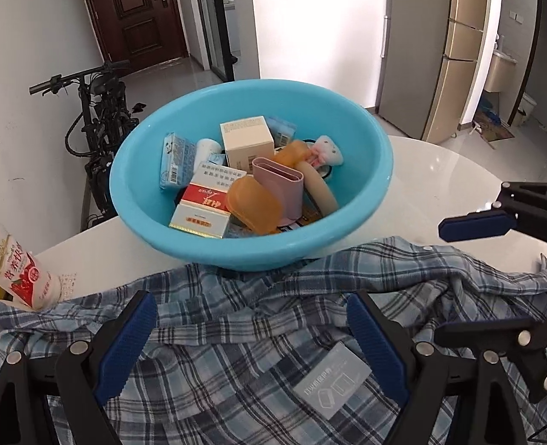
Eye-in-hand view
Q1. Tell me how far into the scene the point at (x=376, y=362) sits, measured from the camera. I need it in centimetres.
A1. 8.0 centimetres

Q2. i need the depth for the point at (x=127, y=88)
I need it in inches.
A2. 103.2 inches

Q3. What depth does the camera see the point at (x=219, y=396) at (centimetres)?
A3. 20.5 centimetres

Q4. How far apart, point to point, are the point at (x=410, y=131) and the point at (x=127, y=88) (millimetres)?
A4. 3179 millimetres

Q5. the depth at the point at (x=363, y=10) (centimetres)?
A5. 116.2 centimetres

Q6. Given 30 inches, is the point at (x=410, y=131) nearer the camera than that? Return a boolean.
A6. false

